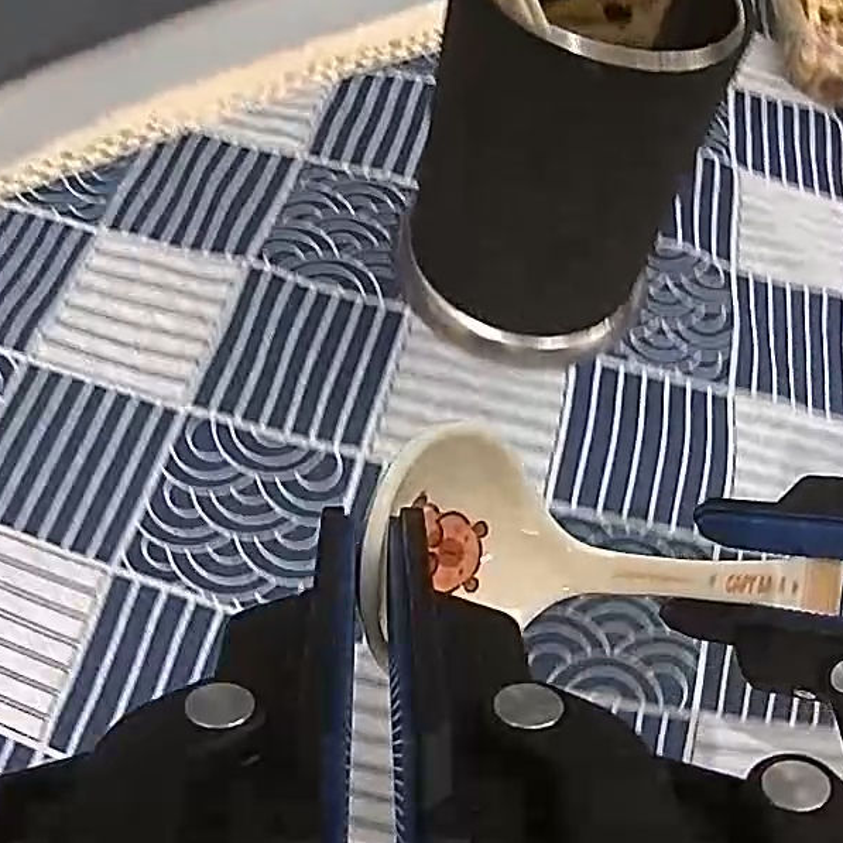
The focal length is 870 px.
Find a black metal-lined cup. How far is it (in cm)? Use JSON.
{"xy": [565, 143], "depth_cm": 27.4}
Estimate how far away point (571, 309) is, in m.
0.355
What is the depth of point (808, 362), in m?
0.383
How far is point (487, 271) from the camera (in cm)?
34.2
